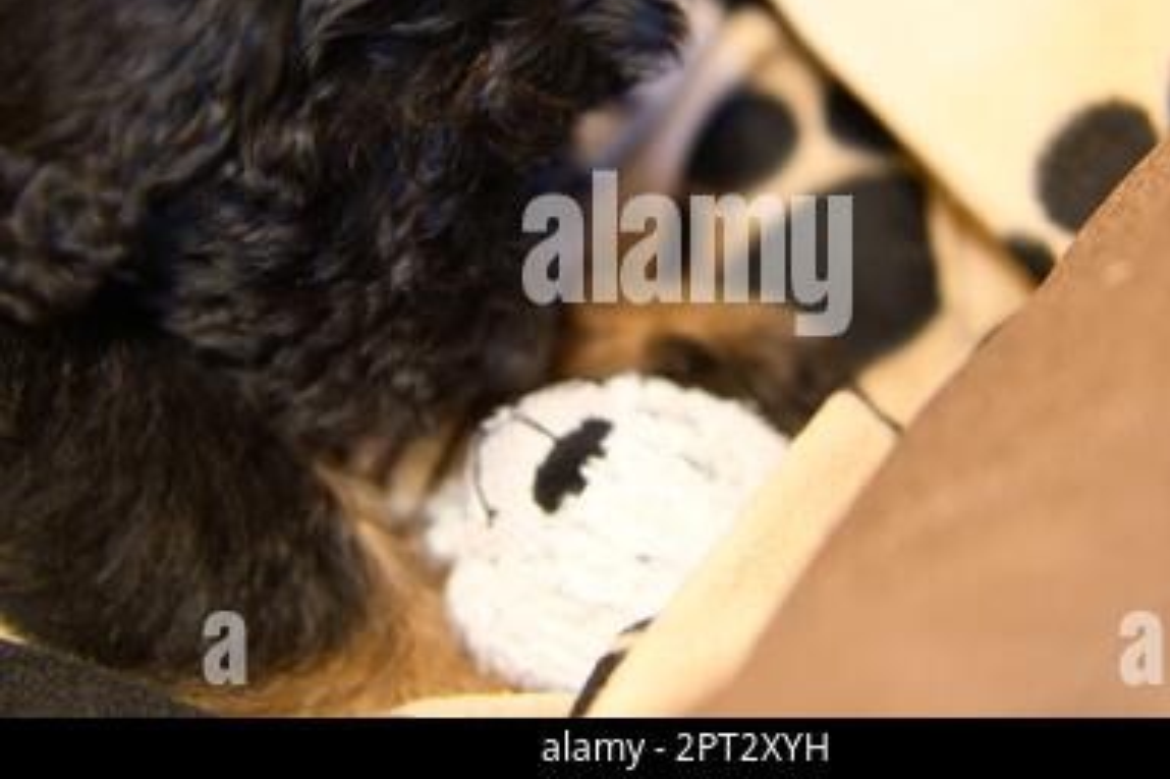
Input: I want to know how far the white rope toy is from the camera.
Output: 55.6cm
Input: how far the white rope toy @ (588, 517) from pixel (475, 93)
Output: 8.6cm
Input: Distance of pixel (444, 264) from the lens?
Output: 56.1cm
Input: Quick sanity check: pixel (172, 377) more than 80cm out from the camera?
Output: No
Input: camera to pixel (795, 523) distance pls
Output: 53.4cm
